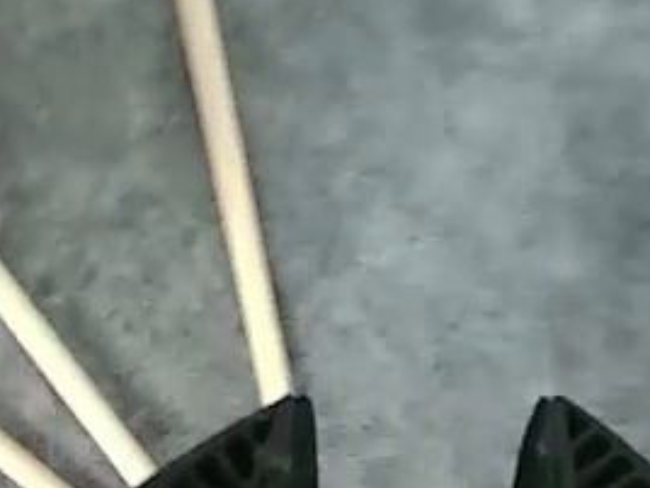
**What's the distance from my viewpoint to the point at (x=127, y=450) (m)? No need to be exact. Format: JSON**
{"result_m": 0.21}

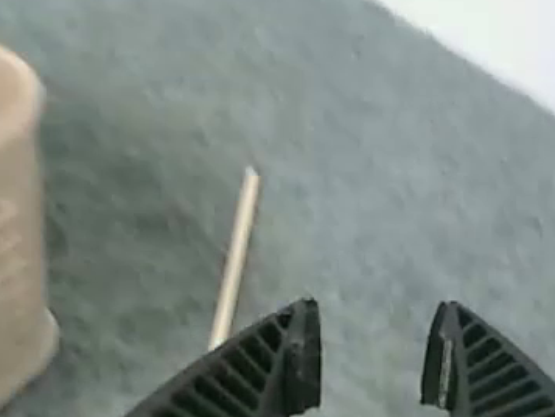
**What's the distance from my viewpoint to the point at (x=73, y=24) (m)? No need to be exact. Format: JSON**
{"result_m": 0.41}

